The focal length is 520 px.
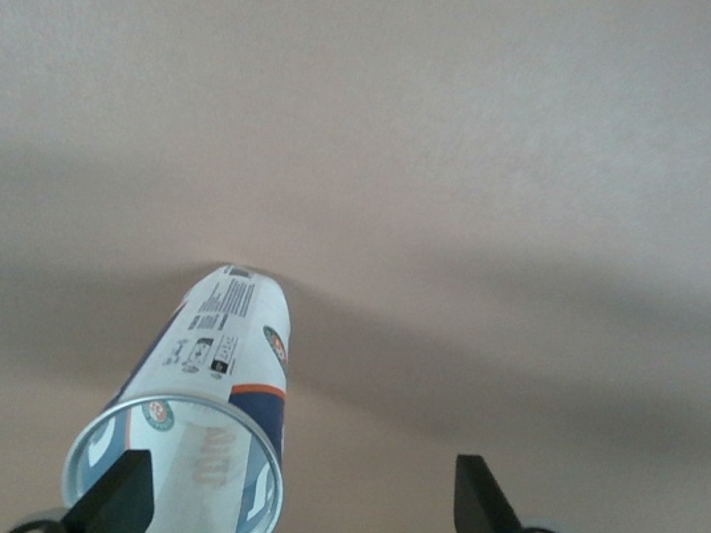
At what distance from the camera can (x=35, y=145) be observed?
33.4cm

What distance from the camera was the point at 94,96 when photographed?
1.089 ft

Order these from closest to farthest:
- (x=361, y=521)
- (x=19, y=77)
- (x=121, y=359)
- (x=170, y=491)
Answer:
(x=170, y=491) → (x=19, y=77) → (x=121, y=359) → (x=361, y=521)

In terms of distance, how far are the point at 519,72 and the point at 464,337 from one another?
0.193 metres

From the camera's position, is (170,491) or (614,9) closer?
(170,491)

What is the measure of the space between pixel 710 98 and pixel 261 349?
361 millimetres

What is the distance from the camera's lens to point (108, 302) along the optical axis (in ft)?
1.188

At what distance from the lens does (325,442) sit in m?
0.406

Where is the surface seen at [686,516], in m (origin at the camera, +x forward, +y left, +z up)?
(0.460, -0.298, -0.225)

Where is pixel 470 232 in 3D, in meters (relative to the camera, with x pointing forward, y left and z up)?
(0.380, -0.083, 0.024)

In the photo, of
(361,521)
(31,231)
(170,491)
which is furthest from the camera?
(361,521)

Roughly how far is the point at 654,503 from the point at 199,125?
0.492 m

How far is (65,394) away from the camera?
14.73 inches

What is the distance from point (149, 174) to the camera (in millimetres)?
346

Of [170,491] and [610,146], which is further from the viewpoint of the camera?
[610,146]

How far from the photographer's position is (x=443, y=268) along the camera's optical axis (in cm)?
38.4

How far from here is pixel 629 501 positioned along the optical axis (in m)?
0.451

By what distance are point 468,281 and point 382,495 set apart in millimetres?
193

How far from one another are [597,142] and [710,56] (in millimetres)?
94

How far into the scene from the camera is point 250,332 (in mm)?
258

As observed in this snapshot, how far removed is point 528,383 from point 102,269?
33.6 centimetres

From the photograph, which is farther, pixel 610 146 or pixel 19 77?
pixel 610 146

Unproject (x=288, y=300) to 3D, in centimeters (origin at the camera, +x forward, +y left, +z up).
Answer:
(37.7, 4.9, -2.5)
